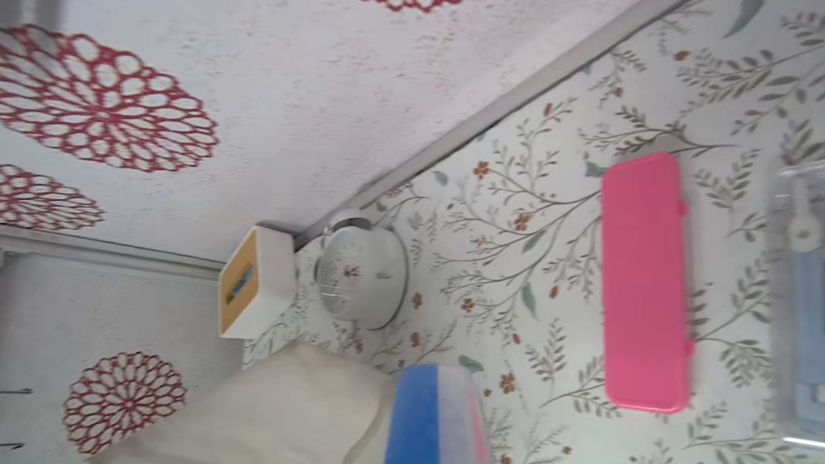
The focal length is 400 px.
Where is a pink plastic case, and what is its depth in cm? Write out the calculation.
Position in the image: (643, 205)
Edges: (644, 157), (650, 411)
Size in pixels = √((650 - 644)² + (411 - 157)²) = 254 px
Actual size ≈ 16.1 cm
Depth = focal length × actual size / size in pixels = 400 × 16.1 / 254 = 25.4 cm
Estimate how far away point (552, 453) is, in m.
0.317
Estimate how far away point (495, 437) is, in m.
0.355
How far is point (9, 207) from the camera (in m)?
0.574
